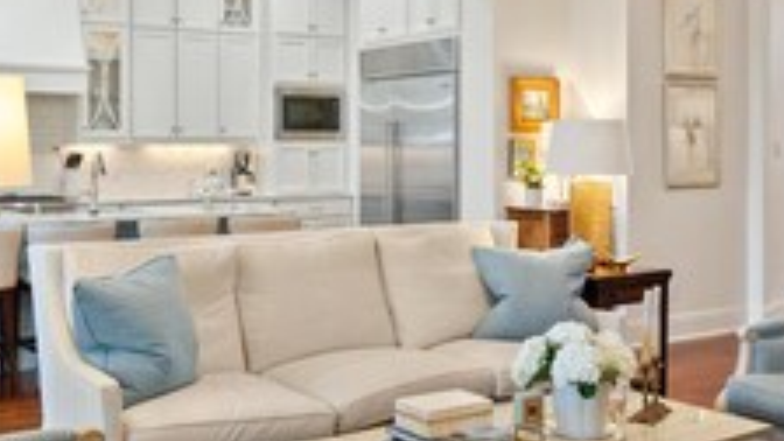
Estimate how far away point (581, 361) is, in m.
3.115
